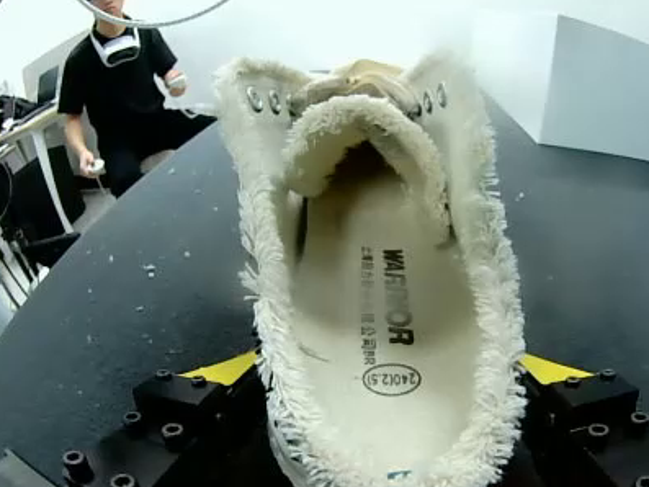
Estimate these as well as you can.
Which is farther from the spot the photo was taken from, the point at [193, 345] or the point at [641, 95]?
the point at [641, 95]

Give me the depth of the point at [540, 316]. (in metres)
about 0.13 meters

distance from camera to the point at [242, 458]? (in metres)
about 0.10 meters

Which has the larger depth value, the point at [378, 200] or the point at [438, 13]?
the point at [438, 13]

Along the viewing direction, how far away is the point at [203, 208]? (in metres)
about 0.23 meters

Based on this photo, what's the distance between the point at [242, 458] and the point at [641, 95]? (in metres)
about 0.44 meters

